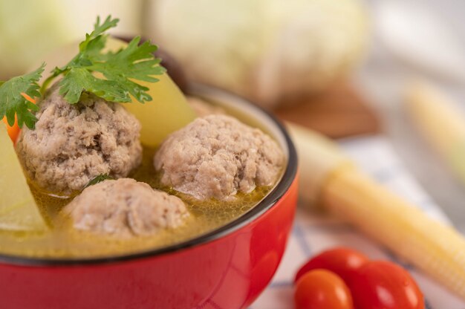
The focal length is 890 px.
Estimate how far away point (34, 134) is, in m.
0.26
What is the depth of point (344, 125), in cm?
44.6
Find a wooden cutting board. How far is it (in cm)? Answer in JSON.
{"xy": [332, 112], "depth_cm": 46.6}
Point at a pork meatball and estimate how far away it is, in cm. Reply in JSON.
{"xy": [218, 159], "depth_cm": 26.2}
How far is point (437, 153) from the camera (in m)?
0.46
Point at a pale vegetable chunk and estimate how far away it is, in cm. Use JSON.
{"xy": [159, 108], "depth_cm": 28.0}
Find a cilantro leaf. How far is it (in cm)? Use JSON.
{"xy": [109, 68], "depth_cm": 26.8}
